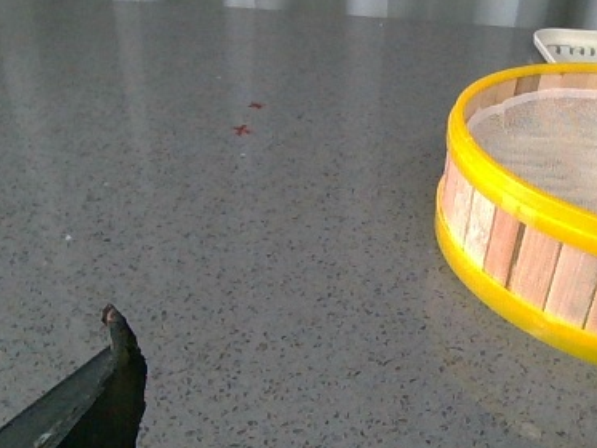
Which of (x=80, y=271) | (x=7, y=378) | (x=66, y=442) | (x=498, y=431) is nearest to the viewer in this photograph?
(x=66, y=442)

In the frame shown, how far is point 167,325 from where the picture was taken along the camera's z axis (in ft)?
0.930

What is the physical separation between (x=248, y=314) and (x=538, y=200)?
0.135 m

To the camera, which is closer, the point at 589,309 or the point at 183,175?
the point at 589,309

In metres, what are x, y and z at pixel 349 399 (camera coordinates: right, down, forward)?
(0.020, 0.068, 0.247)

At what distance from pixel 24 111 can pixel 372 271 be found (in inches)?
12.29

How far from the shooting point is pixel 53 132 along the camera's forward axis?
18.04 inches

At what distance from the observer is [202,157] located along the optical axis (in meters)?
0.425

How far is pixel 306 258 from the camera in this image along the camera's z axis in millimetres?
328

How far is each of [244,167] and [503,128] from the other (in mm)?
164

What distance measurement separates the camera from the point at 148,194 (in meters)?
0.384

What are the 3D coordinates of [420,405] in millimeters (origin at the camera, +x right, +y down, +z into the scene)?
(47, 70, 244)

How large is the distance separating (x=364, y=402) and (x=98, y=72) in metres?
0.428

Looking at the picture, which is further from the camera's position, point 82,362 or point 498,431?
point 82,362

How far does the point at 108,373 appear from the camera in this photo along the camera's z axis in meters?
0.088

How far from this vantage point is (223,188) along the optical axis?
391 mm

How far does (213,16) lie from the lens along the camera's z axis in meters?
0.748

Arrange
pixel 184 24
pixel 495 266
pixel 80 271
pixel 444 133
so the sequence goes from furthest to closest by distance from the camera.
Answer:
pixel 184 24
pixel 444 133
pixel 80 271
pixel 495 266

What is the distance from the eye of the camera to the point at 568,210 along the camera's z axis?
9.63 inches

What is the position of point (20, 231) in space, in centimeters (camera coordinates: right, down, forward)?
(-14.6, 0.4, 34.8)

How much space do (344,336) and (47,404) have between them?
8.05 inches

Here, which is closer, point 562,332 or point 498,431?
point 498,431

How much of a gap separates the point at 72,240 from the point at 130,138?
12.9cm
